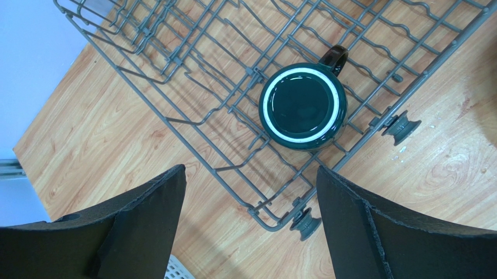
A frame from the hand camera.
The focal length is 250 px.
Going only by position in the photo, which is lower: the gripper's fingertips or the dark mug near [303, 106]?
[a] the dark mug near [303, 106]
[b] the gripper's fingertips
b
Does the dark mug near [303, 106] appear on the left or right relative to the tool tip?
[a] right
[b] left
a
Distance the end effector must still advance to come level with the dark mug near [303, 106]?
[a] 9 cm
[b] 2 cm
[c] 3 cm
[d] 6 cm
a
